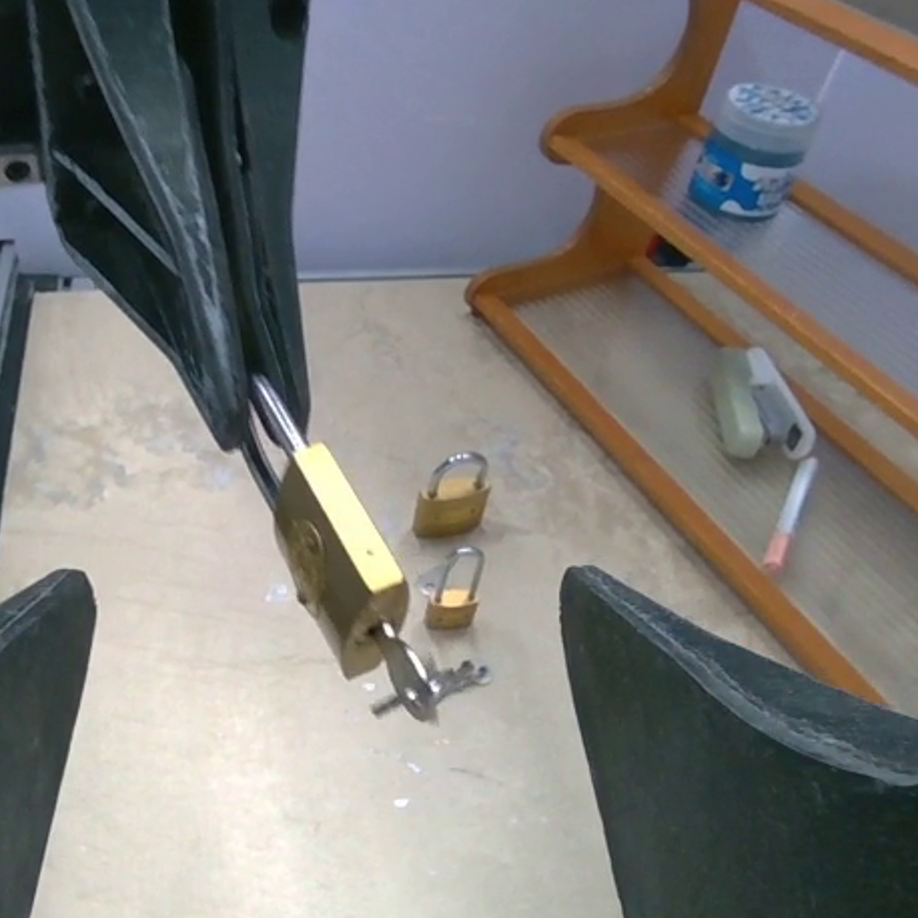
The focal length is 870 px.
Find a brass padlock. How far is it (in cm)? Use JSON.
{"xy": [457, 490], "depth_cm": 56.9}
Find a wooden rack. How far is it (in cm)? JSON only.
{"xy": [628, 143], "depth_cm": 66.9}
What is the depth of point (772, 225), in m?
0.61
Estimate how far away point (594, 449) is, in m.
0.66
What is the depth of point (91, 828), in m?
0.45
